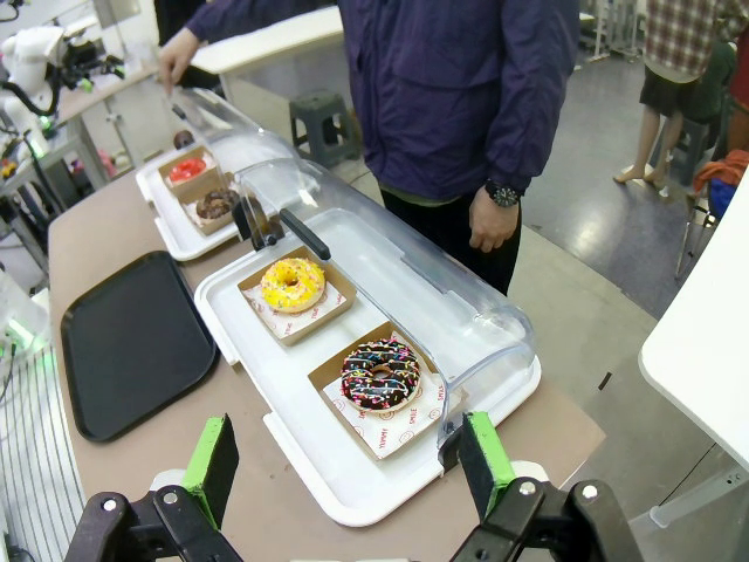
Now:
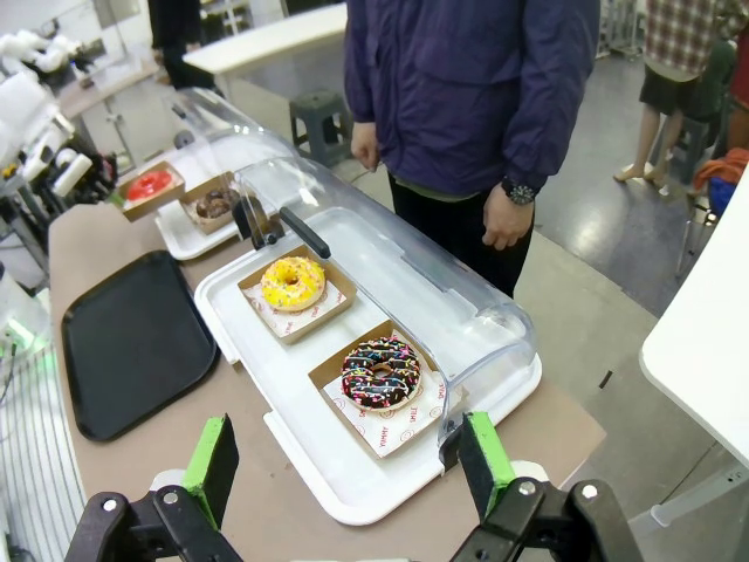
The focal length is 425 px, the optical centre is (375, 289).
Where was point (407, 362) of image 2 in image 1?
[407, 363]
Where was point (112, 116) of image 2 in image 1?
[112, 116]
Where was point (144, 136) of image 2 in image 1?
[144, 136]
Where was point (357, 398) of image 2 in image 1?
[357, 400]
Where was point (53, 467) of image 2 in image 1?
[52, 468]
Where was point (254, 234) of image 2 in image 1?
[254, 235]
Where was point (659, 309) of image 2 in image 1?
[658, 311]
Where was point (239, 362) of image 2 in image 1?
[238, 363]
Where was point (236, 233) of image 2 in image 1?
[236, 234]
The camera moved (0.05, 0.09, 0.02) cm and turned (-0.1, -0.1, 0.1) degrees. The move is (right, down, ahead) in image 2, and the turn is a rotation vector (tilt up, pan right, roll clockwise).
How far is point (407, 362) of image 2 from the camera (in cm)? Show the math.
Match in image 1: (407, 363)
Lens distortion: small
Without the rotation = (407, 363) rotated by (0.1, 0.1, -0.1) degrees = (408, 362)
Parallax in x = 408 - 407 = 1 px, too small to triangulate
Estimated depth: about 49.3 cm
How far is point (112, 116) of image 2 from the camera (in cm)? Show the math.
Match in image 1: (112, 116)
Lens distortion: too large to triangulate
Estimated depth: about 208.9 cm
